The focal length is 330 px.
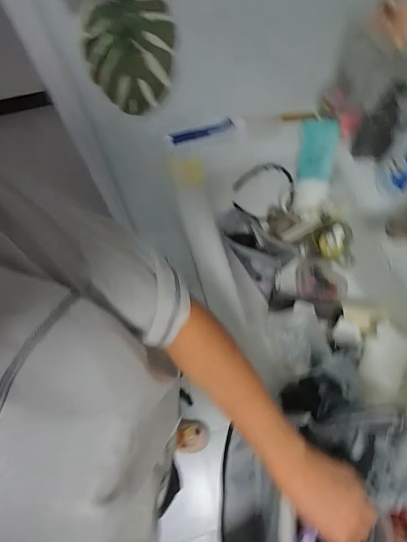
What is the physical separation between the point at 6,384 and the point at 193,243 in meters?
0.67

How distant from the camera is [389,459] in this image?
35.7 cm

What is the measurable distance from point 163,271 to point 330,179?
1.806ft

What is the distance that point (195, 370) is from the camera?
1.245 feet

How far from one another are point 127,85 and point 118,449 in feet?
2.09

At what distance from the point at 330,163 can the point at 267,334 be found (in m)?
0.40

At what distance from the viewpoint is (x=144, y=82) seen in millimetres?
638

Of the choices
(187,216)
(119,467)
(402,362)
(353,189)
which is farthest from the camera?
(187,216)

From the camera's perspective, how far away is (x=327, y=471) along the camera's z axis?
349mm

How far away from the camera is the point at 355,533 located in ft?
1.10

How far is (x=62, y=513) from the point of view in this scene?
21.7cm

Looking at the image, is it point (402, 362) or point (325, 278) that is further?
point (325, 278)

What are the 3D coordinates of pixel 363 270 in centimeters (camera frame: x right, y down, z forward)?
(35.9, -0.1, 73.3)

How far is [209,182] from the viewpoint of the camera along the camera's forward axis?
759 millimetres

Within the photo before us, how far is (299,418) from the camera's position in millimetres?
439

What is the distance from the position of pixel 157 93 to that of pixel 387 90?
43.3cm

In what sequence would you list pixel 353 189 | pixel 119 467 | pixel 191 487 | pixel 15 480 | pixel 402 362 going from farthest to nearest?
pixel 191 487 → pixel 353 189 → pixel 402 362 → pixel 119 467 → pixel 15 480

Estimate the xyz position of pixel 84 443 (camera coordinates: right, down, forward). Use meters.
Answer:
(-0.082, 0.119, 0.225)

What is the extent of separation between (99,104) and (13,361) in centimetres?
62.1

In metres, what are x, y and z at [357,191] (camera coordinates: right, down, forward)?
(0.334, -0.172, 0.707)

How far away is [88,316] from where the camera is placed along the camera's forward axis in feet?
0.78

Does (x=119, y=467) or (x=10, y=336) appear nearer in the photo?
(x=10, y=336)

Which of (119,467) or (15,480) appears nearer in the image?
(15,480)
